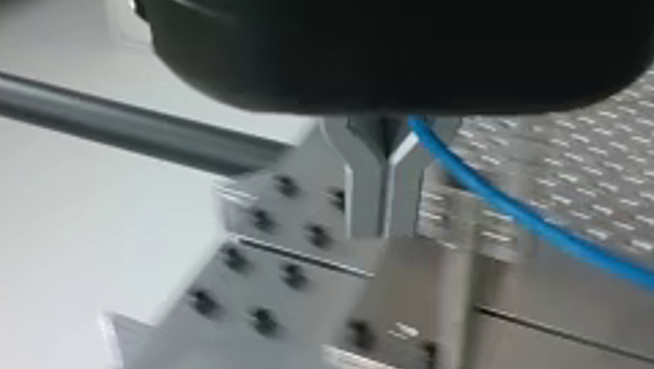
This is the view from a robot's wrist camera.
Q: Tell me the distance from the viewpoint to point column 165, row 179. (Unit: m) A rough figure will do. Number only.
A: 1.6
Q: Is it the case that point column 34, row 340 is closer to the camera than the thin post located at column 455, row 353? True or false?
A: false
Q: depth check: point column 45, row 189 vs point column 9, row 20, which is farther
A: point column 9, row 20
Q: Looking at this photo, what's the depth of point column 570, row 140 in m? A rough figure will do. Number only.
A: 0.5
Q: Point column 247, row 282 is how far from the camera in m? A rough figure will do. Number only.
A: 0.4
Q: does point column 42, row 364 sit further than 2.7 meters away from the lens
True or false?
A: false
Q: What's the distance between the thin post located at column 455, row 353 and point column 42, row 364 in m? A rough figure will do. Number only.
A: 1.1
